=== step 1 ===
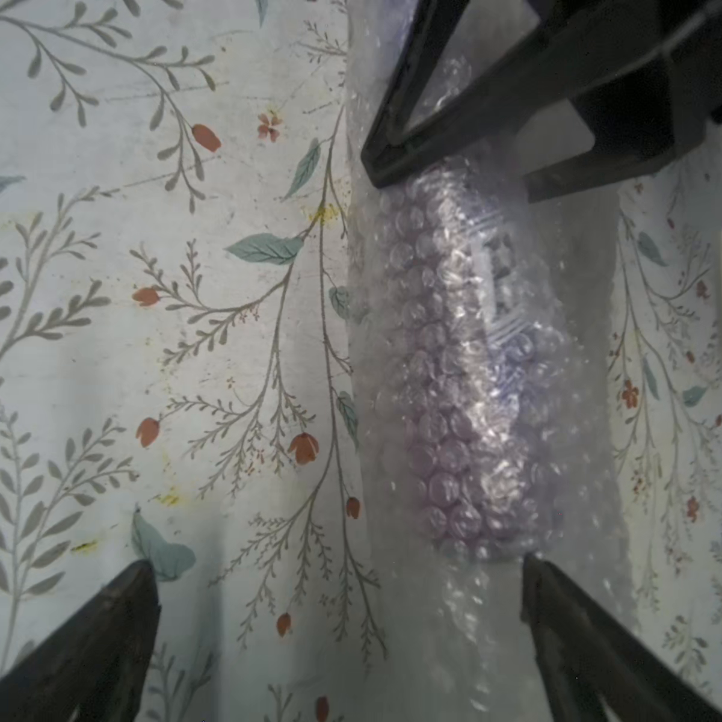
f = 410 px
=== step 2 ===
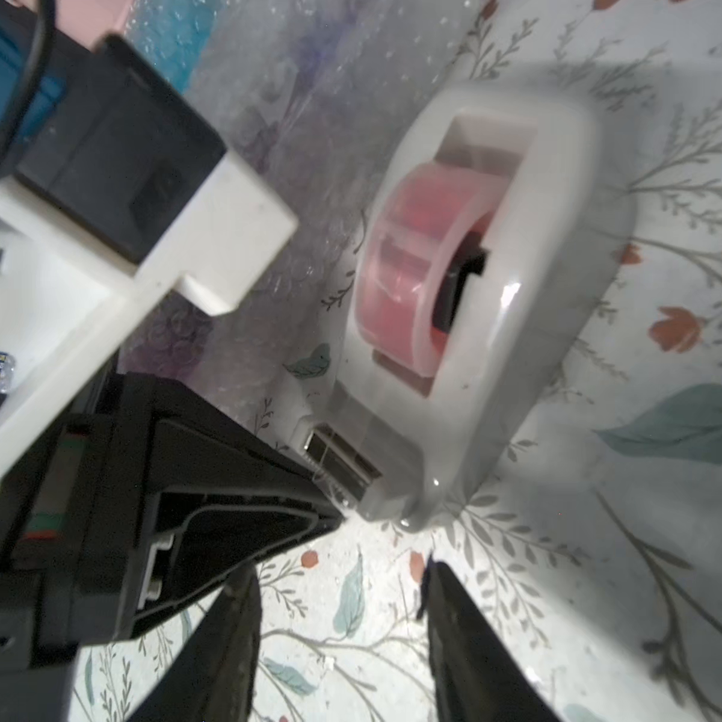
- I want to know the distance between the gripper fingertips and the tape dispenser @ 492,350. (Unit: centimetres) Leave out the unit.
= 6.1
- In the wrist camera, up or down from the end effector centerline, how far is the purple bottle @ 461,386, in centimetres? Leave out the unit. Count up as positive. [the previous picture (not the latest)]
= +2.6
